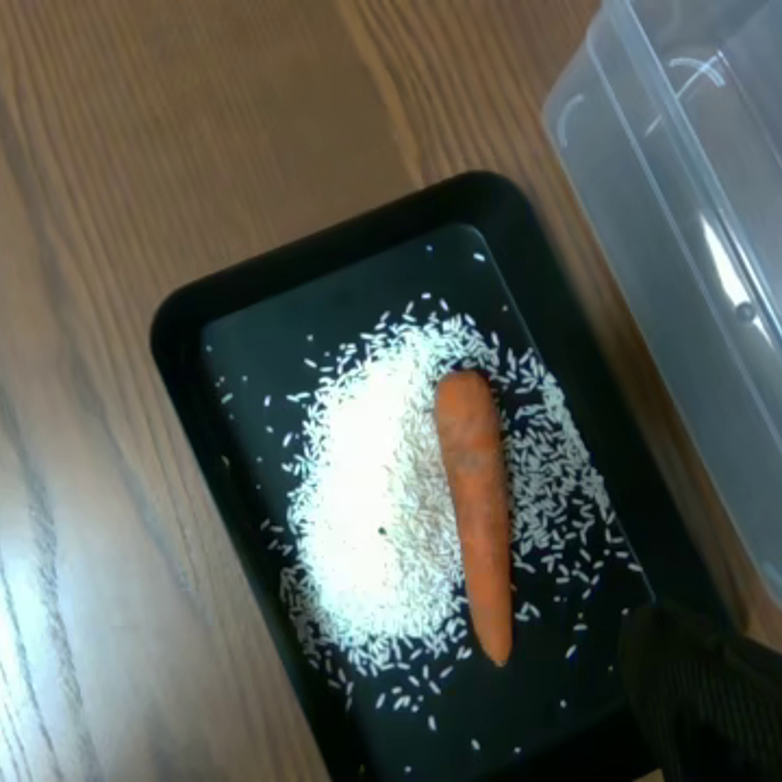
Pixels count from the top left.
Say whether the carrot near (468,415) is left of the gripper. No.
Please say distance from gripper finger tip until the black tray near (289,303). About 27.0 centimetres.
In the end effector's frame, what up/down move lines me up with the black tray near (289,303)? Down by 4.4 centimetres.
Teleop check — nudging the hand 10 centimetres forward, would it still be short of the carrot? Yes.
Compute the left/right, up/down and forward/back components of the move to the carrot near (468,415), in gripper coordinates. Right by 8.3 centimetres, then down by 8.1 centimetres, then forward by 21.7 centimetres.
